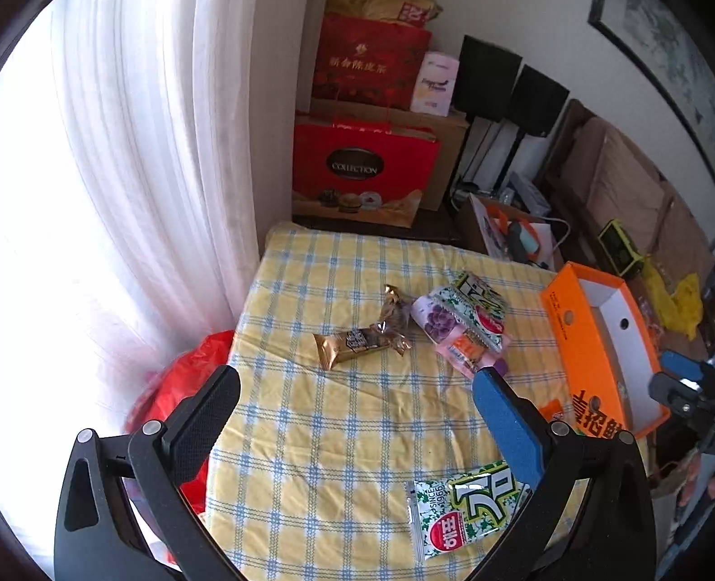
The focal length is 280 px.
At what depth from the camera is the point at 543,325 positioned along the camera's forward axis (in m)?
0.317

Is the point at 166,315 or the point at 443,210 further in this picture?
the point at 443,210

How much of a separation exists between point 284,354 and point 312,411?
0.198 feet

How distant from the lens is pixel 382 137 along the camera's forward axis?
0.478 meters

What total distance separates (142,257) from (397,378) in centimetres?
30.2

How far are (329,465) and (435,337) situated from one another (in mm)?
154

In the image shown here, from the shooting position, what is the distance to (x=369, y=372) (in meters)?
0.252

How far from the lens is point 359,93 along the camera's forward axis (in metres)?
0.488

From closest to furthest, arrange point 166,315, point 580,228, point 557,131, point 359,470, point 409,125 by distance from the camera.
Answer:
point 359,470
point 166,315
point 409,125
point 580,228
point 557,131

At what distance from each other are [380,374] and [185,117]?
282mm

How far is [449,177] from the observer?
0.645 metres

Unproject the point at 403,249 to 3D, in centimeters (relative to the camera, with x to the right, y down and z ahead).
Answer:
(5.9, -5.2, 35.3)

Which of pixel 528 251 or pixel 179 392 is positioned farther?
pixel 528 251

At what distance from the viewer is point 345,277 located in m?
0.317

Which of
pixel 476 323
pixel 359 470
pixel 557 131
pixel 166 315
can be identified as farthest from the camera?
pixel 557 131

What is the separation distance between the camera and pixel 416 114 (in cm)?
51.7

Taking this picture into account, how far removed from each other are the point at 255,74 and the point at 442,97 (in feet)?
1.559

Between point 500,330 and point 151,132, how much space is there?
1.131ft

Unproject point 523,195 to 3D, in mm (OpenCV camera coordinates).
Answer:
(631, -360, 881)

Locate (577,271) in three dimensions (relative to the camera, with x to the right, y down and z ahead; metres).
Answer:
(0.302, -0.025, 0.295)

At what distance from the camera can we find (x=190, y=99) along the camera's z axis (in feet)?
0.490

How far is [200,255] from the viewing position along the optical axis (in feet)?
0.942
